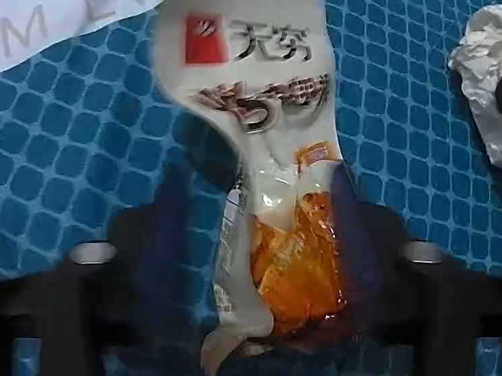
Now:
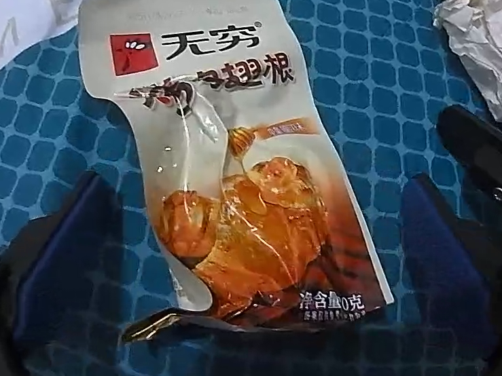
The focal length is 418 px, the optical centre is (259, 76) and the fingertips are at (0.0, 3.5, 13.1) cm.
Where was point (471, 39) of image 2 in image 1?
[483, 86]
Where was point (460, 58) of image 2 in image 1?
[469, 102]
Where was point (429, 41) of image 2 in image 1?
[439, 82]
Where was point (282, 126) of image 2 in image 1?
[315, 150]
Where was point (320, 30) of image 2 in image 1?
[345, 61]
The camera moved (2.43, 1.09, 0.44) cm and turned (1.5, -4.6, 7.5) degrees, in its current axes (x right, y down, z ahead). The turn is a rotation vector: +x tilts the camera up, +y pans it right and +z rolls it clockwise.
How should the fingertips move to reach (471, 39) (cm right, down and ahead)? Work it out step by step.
Match in image 1: (483, 86)
Lens distortion: too large to triangulate
Depth ≈ 15.0 cm
Right of the camera ≈ 8.4 cm
Down from the camera ≈ -1.5 cm
Offset = (right, down, depth) − fingertips = (8.4, -1.5, 15.0) − (0.0, 3.5, 13.1) = (8.4, -5.0, 1.9) cm
Between the fingers? no
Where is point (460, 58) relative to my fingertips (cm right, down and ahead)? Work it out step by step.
Match in image 1: (469, 102)
Lens distortion: too large to triangulate
Depth ≈ 15.6 cm
Right of the camera ≈ 8.2 cm
Down from the camera ≈ -0.7 cm
Offset = (right, down, depth) − fingertips = (8.2, -0.7, 15.6) − (0.0, 3.5, 13.1) = (8.2, -4.2, 2.5) cm
Between the fingers? no
